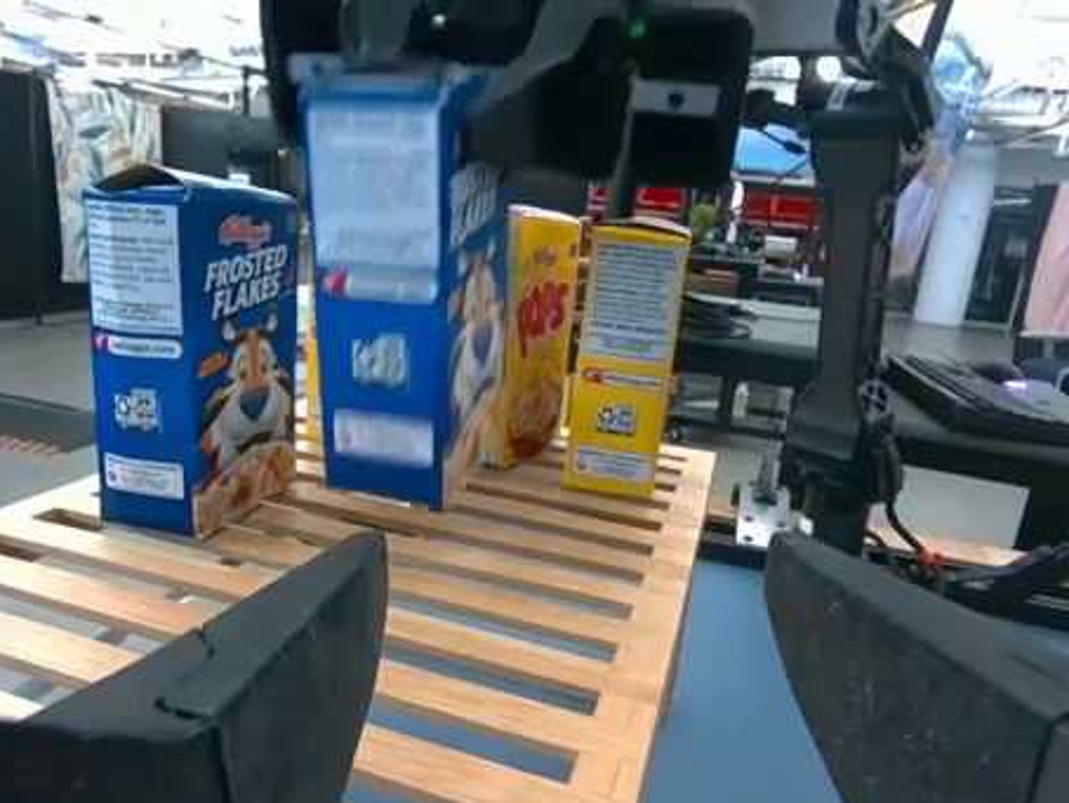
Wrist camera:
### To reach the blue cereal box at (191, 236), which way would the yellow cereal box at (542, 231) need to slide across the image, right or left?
Left.

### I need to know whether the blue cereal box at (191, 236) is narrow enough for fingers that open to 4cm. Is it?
No.

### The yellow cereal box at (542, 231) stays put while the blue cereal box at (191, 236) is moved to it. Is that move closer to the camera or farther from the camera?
Farther.

